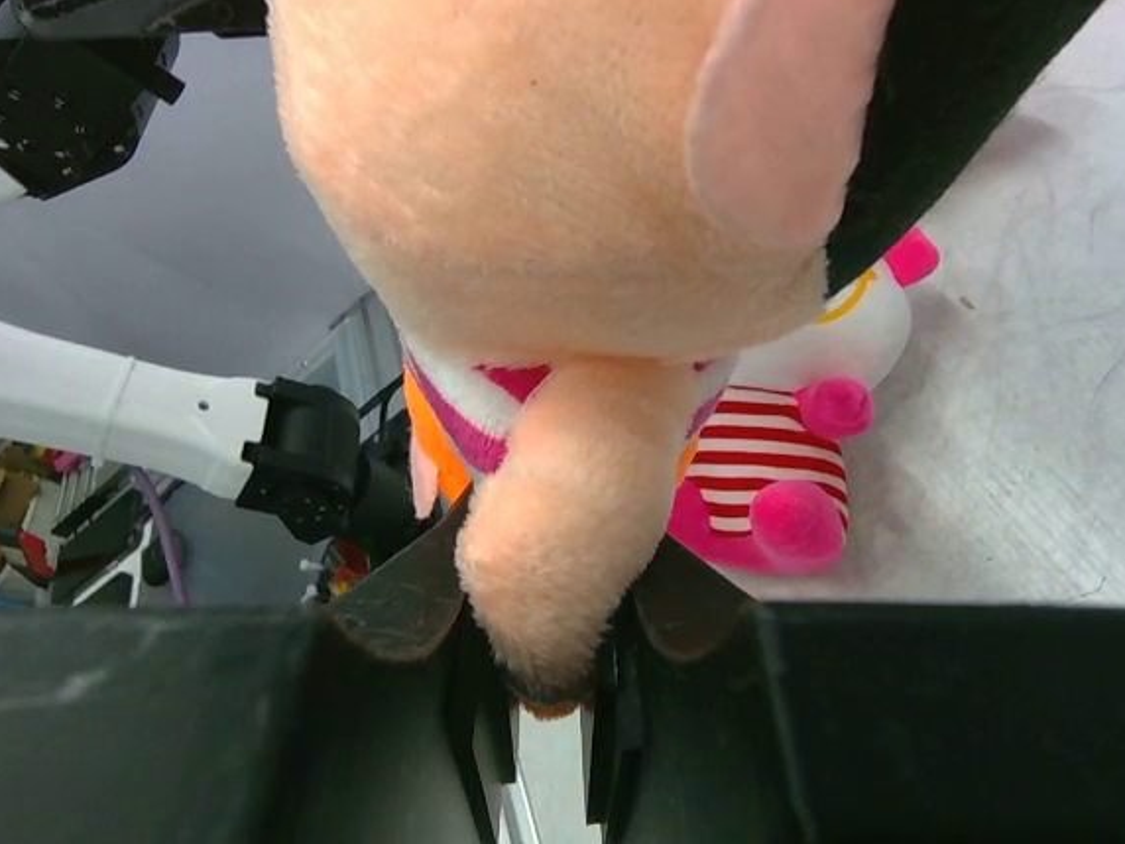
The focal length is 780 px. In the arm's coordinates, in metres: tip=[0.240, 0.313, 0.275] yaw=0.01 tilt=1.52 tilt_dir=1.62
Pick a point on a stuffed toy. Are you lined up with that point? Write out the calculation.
Stuffed toy: pixel (587, 126)
Going straight down, the gripper lands at: (921, 721)
Offset right in the picture ≈ 0.057 m (measured in the arm's xy plane; from this camera angle, the point appears left of the landing spot)
Offset up in the picture ≈ -0.016 m (measured in the arm's xy plane; from this camera angle, the point appears above the landing spot)
Picture right, in the arm's axes = (cos(yaw), sin(yaw)) = (cos(0.01), sin(0.01)) = (1.000, 0.010)
Picture up, in the arm's axes = (-sin(yaw), cos(yaw)) = (-0.010, 1.000)
Move = offset right × picture right + offset up × picture up = 0.057 × (1.000, 0.010) + (-0.016) × (-0.010, 1.000) = (0.057, -0.015) m
New position = tip + move = (0.240, 0.313) + (0.057, -0.015) = (0.297, 0.298) m
Length of the move = √(0.057² + (-0.015)²) = 0.059 m
Lined up (within 0.02 m)? 0.059 ≥ 0.02, so no
